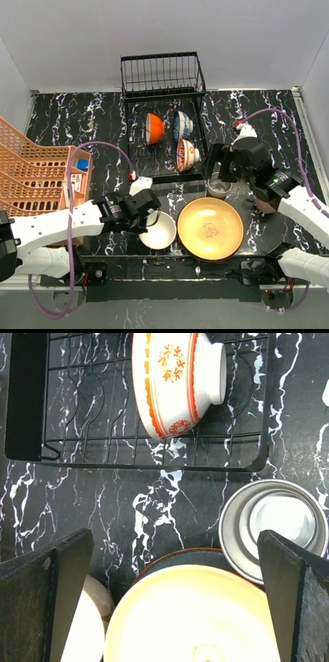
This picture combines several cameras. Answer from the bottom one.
1. What's the camera depth reading for the red floral bowl at pixel <172, 381> in inches?
8.7 inches.
2. Current distance from fingertips to the steel cup at pixel <274, 517> in inches?
4.6 inches.
3. Is the dish rack at pixel <137, 462> less than 15 inches from where the fingers end? (yes/no)
Yes.
